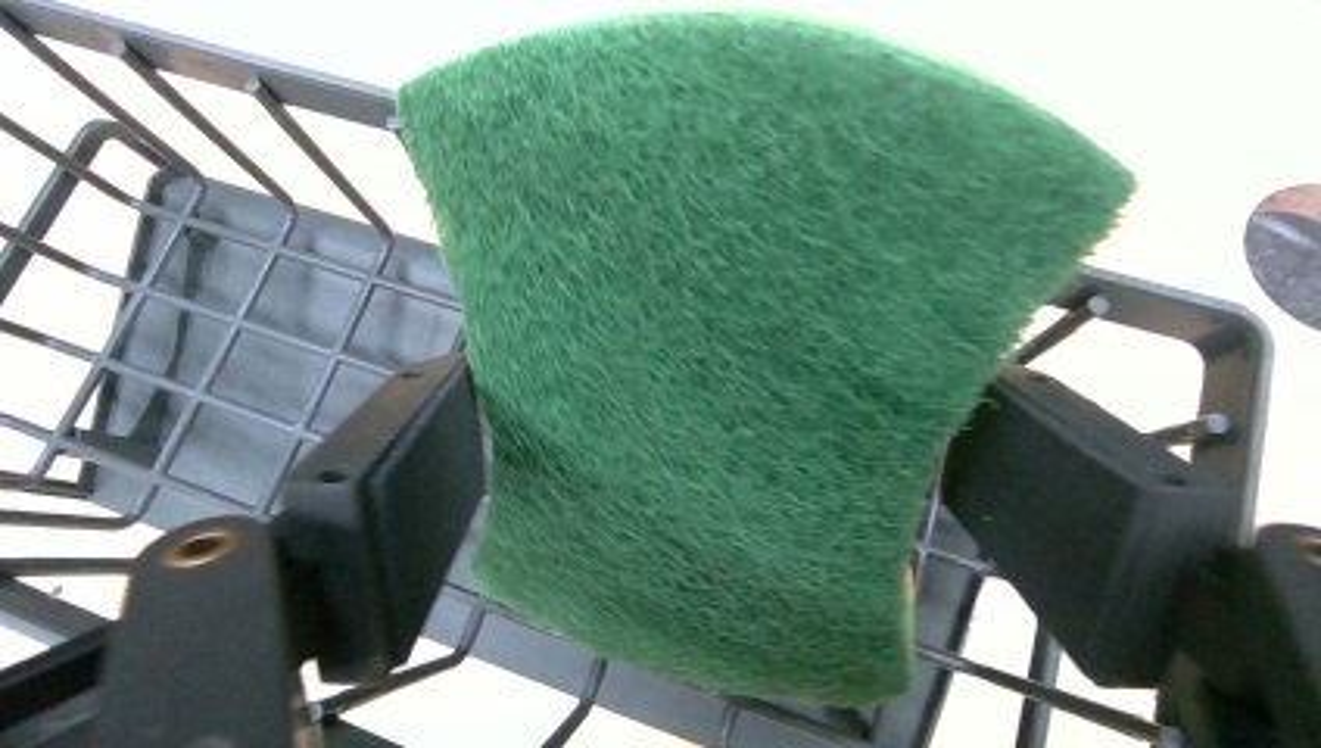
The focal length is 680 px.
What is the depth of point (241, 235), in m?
0.167
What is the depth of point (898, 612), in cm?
9.5
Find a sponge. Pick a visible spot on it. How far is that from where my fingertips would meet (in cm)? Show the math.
Where the fingertips would meet: at (713, 413), depth ≈ 11.2 cm
Sponge: at (767, 222), depth ≈ 7.2 cm
Forward = object depth - fingertip depth = 7.2 - 11.2 = -4.0 cm
Right of the fingertips ≈ 0.3 cm
Down from the fingertips ≈ -2.3 cm
Total distance = sqrt(forward^2 + right^2 + down^2) = sqrt((-4.0)^2 + 0.3^2 + (-2.3)^2) = 4.6 cm
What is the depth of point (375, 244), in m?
0.173
